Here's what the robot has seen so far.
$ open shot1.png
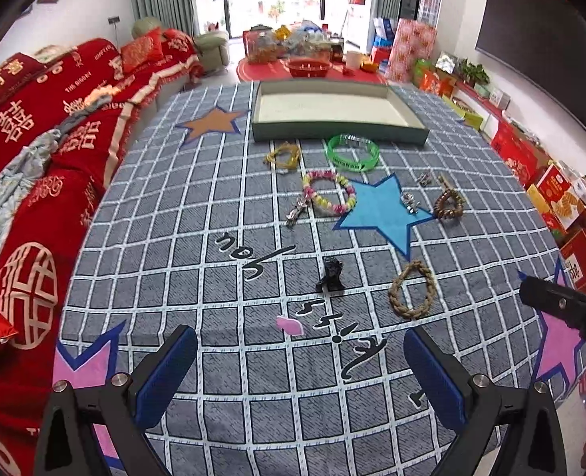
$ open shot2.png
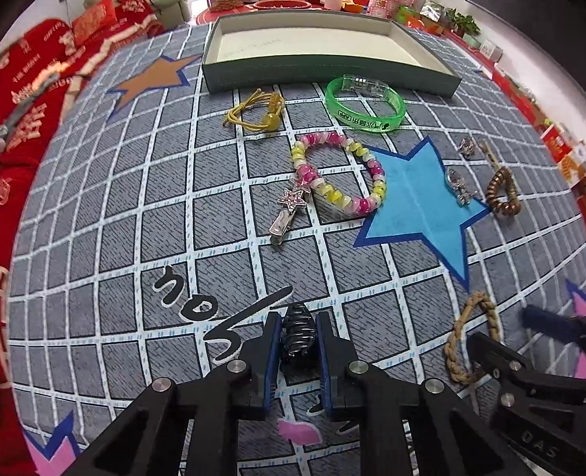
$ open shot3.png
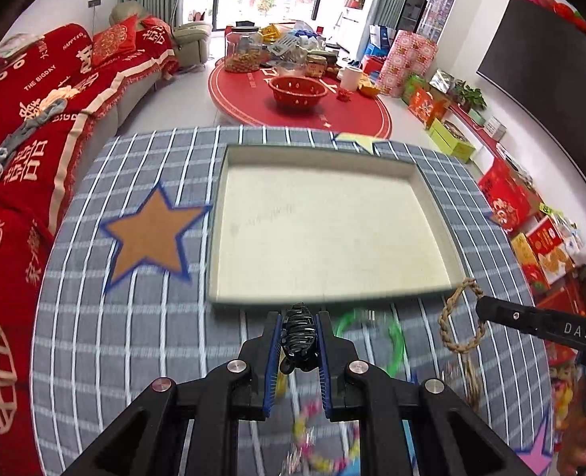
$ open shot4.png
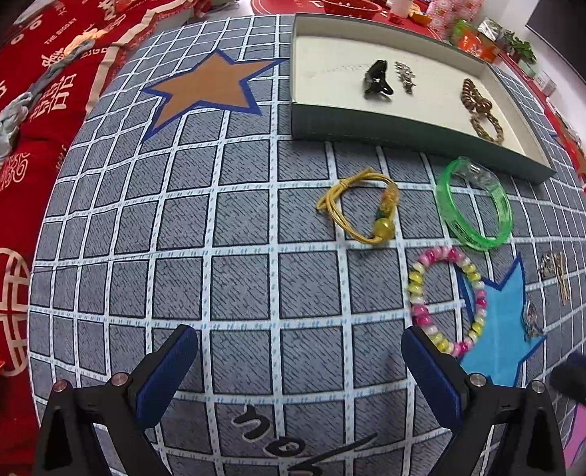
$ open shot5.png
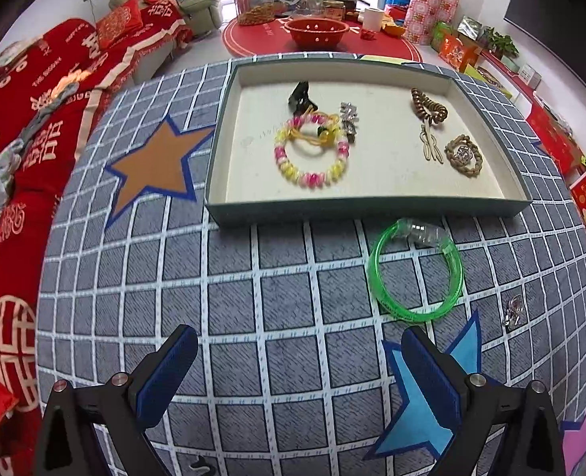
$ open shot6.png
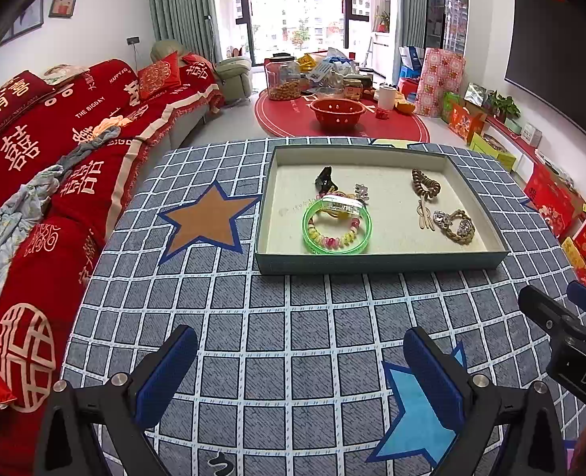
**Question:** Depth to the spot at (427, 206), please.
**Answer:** 29.8 cm

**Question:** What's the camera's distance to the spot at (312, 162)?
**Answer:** 36.9 cm

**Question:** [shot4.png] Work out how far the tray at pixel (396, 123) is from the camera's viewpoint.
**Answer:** 14.2 cm

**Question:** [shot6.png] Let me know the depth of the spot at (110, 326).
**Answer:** 20.7 cm

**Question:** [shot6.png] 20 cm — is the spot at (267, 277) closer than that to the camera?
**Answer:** no

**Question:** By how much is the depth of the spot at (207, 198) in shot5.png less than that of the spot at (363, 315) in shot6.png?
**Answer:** 5.4 cm

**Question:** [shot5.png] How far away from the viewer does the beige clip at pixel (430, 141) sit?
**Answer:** 21.0 cm

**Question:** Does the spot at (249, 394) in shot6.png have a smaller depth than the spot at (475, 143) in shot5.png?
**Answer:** yes

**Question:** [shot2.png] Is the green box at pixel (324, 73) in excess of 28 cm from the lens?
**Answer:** no

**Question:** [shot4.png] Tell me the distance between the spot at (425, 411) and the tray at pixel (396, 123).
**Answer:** 18.6 cm

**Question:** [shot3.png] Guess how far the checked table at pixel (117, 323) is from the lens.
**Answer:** 18.7 cm

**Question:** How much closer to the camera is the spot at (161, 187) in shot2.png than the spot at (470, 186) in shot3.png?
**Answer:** 24.9 cm

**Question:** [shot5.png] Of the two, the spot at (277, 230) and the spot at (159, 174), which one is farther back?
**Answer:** the spot at (159, 174)

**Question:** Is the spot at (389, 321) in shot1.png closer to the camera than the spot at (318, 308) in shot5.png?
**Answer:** no

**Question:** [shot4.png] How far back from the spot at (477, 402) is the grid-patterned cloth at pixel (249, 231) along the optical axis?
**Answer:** 9.7 cm

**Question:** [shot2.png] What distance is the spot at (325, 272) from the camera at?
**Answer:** 13.6 cm

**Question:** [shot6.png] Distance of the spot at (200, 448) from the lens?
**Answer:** 13.2 cm

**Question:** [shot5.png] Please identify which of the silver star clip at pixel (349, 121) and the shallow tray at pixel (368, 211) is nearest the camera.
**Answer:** the shallow tray

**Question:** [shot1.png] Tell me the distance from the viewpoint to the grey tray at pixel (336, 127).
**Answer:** 33.8 cm

